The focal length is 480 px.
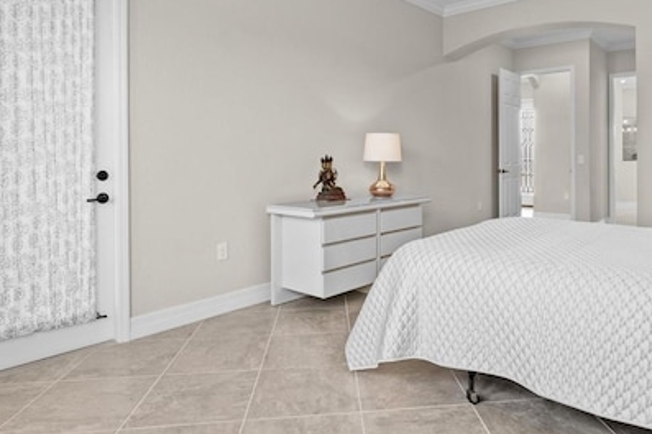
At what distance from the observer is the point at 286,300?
3.69 meters

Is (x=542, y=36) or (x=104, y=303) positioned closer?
(x=104, y=303)

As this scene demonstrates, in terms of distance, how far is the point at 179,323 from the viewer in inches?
128

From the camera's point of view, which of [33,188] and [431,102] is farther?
[431,102]

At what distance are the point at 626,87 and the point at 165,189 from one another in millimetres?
9337

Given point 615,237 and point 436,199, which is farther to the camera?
point 436,199

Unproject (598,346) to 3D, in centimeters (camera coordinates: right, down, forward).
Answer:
(98, 46, 164)

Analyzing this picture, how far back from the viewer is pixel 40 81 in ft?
8.62

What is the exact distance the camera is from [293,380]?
243 centimetres

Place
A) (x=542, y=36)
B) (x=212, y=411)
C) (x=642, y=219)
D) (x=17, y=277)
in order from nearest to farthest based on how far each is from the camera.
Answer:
(x=212, y=411) → (x=17, y=277) → (x=642, y=219) → (x=542, y=36)

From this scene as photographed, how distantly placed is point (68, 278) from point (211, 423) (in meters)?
1.28

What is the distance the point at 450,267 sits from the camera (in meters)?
2.08

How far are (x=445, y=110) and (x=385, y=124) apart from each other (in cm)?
119

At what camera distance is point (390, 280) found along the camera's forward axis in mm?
2278

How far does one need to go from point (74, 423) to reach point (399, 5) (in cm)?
419

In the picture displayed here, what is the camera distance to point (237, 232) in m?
3.49

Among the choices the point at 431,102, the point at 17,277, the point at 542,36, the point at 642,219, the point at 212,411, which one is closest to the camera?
the point at 212,411

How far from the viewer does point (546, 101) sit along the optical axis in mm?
7579

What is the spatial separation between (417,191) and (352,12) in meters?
1.93

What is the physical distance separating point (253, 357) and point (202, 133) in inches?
57.6

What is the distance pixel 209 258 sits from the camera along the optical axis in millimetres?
3367

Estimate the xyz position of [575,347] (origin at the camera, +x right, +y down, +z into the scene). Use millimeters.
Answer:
(921, 477, 1703)

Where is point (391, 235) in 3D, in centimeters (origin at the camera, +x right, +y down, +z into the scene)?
(55, 14, 388)
